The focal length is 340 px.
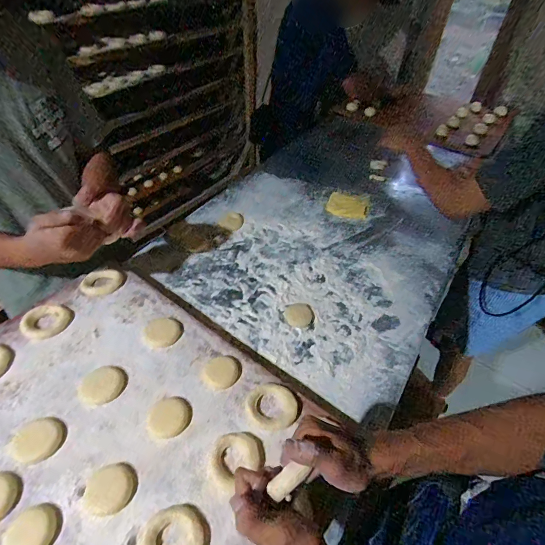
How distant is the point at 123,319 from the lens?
24.94 inches

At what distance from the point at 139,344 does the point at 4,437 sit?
21.2cm

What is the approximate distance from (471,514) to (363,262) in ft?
1.66

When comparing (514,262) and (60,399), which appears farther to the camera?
(514,262)

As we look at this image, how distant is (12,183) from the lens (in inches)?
26.31

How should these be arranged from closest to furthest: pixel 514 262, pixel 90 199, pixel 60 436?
pixel 60 436, pixel 90 199, pixel 514 262

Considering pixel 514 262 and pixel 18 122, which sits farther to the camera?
pixel 514 262

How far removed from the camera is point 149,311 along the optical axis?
64.0 centimetres

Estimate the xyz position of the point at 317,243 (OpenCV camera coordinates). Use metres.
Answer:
(0.110, -0.070, 0.835)

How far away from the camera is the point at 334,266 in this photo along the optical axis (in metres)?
0.79

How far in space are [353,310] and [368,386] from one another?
6.54 inches

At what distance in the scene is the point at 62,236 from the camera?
54.1 centimetres

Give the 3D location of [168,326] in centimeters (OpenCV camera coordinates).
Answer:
(-18.5, 9.7, 61.2)

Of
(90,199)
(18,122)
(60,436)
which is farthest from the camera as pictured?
(18,122)

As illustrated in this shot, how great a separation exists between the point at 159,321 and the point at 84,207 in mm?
235

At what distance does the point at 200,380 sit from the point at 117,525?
20.3 centimetres

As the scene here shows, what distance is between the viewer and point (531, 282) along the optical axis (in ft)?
2.78

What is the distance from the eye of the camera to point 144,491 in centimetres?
44.3

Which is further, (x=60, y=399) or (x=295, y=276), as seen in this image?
(x=295, y=276)

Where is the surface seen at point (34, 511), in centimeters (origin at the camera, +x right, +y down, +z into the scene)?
(-29.4, 29.5, 42.2)

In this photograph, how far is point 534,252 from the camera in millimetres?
792

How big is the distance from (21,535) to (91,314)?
33.0 centimetres

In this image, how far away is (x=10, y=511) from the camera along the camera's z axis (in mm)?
424
